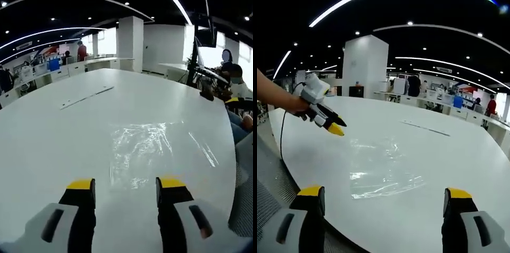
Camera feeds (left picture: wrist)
Tell me the distance from the camera to the white round table at pixel [31, 137]. Report lengths in centimetres.
24.5cm
Estimate the camera's range to the thin pale strip at pixel [87, 98]. Report lengths in centimetres.
44.3cm
What distance separates the surface at [204, 113] from the camera in centimetres?
37.1cm
Quick one: depth of the surface at [192, 81] in centimetres?
80.8cm
Which lies at a shorter distance from the camera: the surface at [209, 98] or the surface at [200, 166]?
the surface at [200, 166]
What is the distance between the thin pale strip at pixel [87, 98] and the surface at [135, 97], measured point to point in centimetres?
20.4cm
